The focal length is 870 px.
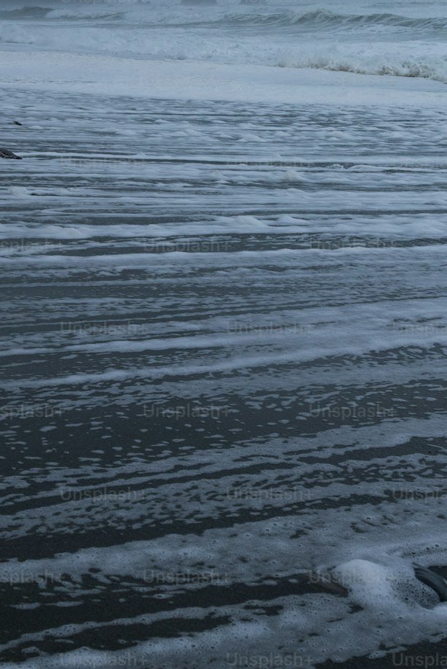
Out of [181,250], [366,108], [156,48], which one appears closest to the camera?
[181,250]

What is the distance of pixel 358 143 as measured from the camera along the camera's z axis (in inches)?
330

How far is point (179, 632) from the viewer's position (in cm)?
151

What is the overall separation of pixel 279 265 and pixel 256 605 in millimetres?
2588

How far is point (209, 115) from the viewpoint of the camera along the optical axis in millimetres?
9717

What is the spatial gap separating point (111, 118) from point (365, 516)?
7482mm

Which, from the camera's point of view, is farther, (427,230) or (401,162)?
(401,162)

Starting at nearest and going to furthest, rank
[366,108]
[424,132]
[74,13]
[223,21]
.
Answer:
[424,132] < [366,108] < [223,21] < [74,13]

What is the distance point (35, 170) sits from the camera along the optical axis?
588 centimetres

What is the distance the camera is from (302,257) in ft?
13.7

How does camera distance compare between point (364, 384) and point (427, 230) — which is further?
point (427, 230)

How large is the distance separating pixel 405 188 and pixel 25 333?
388 centimetres

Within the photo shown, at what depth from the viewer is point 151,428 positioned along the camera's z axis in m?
2.29

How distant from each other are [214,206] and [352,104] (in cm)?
781

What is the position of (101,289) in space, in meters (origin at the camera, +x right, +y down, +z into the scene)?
(-0.49, -0.18, 3.50)

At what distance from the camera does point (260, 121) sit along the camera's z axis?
9.46 m

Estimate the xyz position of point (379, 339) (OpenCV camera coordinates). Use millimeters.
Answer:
(558, 17, 3100)

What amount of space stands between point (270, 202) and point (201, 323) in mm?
2377

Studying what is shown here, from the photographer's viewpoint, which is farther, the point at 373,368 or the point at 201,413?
the point at 373,368

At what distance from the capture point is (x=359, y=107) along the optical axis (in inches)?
468

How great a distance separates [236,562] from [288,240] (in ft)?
9.70

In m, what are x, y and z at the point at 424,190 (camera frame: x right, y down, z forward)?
(1.42, -1.02, 6.14)

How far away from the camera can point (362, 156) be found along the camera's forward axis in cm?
754
